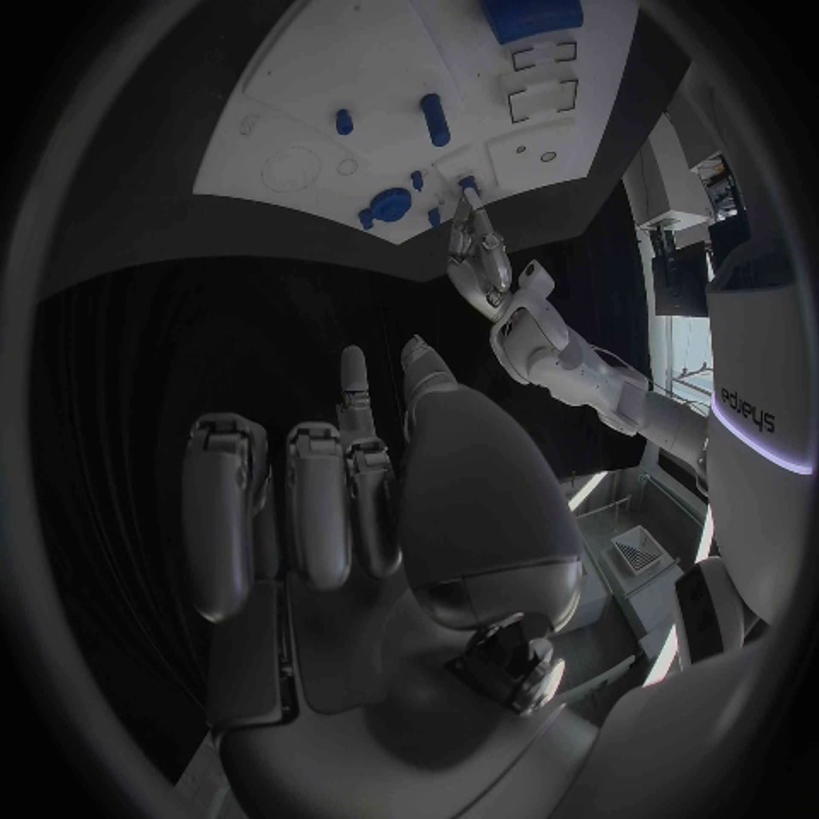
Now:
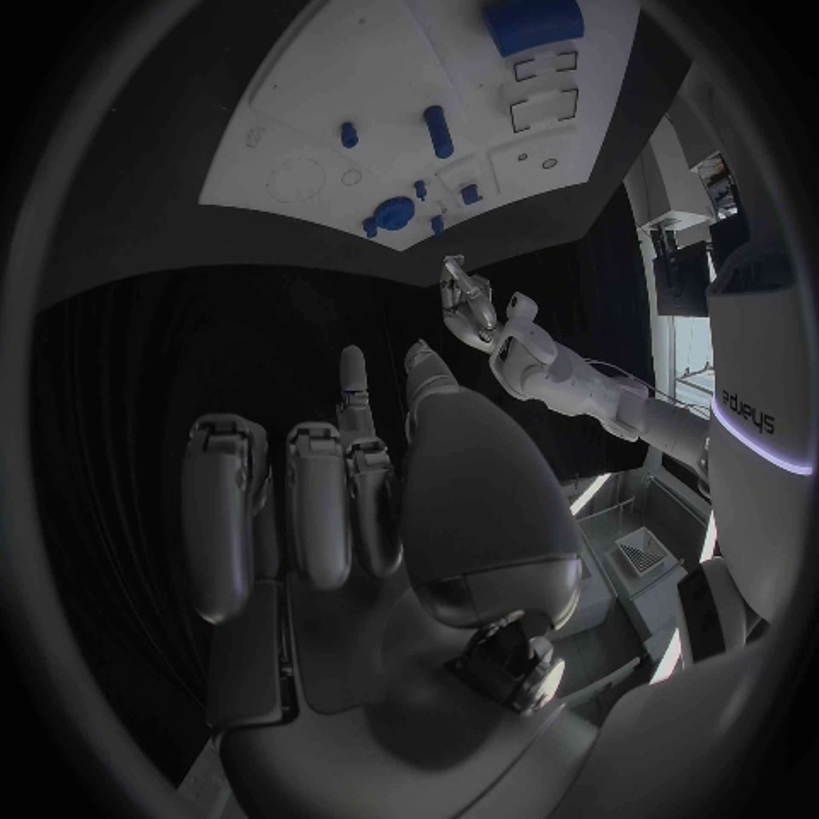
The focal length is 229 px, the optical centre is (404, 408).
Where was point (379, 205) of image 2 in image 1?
[375, 196]
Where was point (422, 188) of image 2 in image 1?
[419, 179]
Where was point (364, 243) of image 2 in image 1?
[360, 235]
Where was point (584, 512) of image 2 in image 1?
[580, 510]
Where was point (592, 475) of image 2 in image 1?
[589, 473]
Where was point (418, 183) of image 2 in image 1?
[415, 174]
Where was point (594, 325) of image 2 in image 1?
[592, 322]
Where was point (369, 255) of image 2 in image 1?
[366, 247]
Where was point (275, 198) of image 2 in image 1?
[270, 188]
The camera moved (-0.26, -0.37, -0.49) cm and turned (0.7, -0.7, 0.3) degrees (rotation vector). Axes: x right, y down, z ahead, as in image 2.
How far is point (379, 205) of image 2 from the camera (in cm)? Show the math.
Same point in image 1: (375, 196)
Lens distortion: too large to triangulate
Estimated depth ≈ 27.1 cm
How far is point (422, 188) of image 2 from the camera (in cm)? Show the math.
Same point in image 1: (419, 179)
Lens distortion: small
With the camera's turn undone = (419, 179) rotated by (-0.7, 0.7, -0.3) degrees = (420, 184)
Parallax in y = 184 - 188 = -4 px, too small to triangulate
Estimated depth ≈ 24.3 cm
